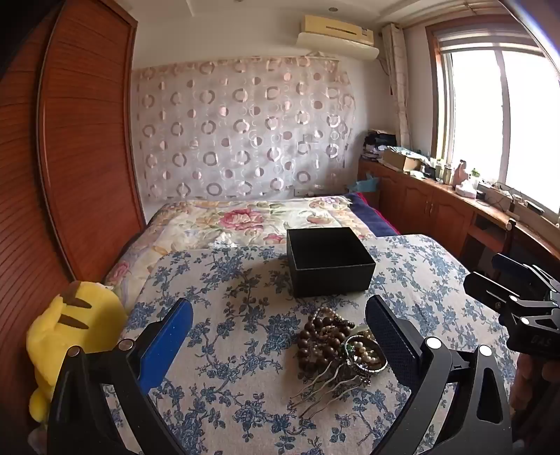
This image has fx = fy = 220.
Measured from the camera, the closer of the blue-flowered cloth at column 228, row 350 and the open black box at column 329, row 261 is the blue-flowered cloth.
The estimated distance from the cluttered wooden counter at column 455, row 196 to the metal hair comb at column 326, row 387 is 148.8 cm.
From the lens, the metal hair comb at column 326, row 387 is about 19.8 cm away.
